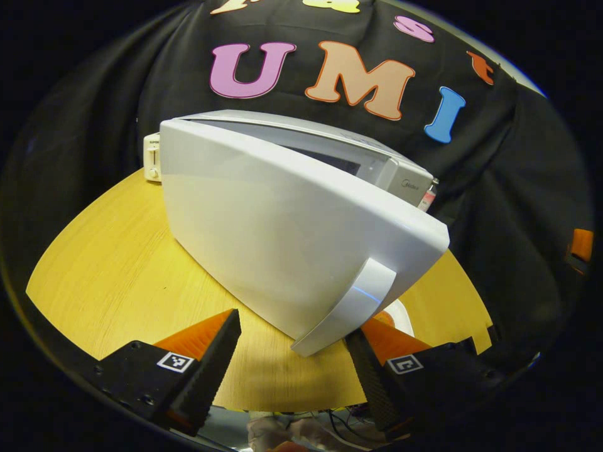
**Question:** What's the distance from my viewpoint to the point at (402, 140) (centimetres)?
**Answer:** 57.3

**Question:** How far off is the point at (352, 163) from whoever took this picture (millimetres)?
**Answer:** 252

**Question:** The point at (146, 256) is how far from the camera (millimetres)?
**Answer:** 264

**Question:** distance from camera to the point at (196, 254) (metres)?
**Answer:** 0.260

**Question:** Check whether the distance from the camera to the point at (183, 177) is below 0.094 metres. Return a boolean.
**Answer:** False

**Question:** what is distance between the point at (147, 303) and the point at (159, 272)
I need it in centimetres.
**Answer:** 6.6

